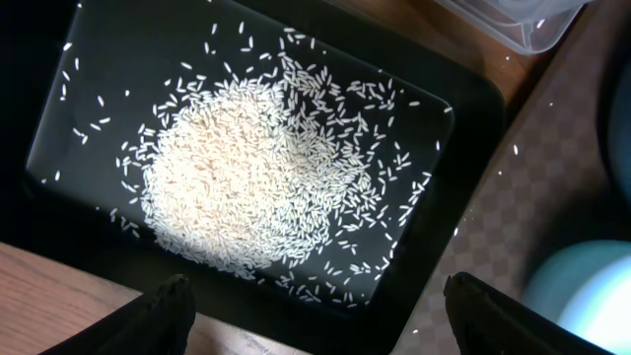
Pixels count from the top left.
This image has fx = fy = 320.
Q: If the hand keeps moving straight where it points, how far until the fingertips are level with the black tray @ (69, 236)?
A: 9.0 cm.
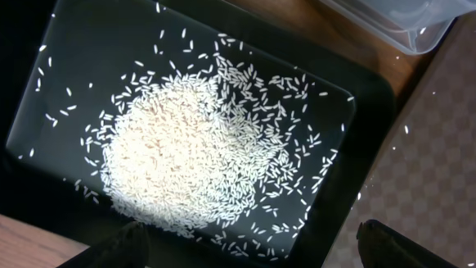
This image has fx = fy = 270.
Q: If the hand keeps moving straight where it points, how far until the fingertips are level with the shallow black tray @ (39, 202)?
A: 8.7 cm.
